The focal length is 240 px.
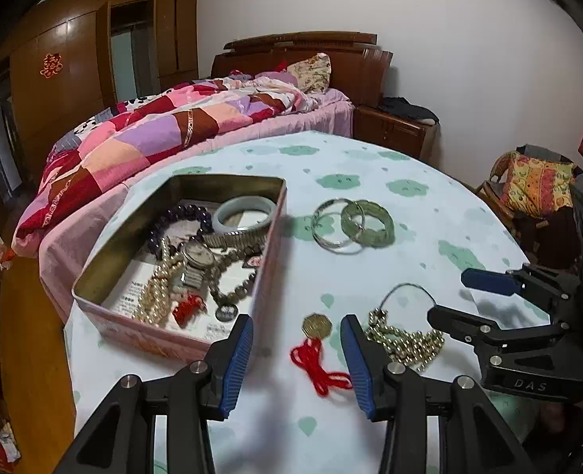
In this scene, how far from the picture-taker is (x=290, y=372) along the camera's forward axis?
0.148 meters

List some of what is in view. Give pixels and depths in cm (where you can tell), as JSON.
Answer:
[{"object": "pink tin", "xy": [154, 337], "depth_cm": 12.5}, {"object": "pale bangle", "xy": [245, 207]}, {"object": "orange cushion", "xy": [538, 186]}, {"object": "pearl necklace", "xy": [154, 297]}, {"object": "watch", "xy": [197, 257], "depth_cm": 20.3}, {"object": "gold coin pendant", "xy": [316, 325], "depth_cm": 17.8}]

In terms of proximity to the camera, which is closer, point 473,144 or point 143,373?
point 143,373

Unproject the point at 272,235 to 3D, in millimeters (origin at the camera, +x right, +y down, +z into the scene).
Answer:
(-15, -1, 195)

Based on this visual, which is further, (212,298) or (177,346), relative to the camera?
(212,298)

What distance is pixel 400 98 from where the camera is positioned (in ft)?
4.945

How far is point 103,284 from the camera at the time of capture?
0.169 m

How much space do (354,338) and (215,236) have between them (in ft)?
0.571

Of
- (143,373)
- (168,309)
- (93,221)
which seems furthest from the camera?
(93,221)

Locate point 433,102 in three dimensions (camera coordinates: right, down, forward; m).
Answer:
(1.027, -1.018, 1.370)

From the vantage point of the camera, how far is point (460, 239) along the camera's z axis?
0.827 feet

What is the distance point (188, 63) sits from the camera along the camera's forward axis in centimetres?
254.3

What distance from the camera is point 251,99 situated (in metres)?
1.165

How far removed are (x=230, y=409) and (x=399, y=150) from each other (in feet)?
5.485

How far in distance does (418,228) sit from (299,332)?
19.6 centimetres

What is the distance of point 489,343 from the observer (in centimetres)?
9.4

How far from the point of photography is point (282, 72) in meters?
1.597

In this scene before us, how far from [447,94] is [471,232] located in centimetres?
168.7
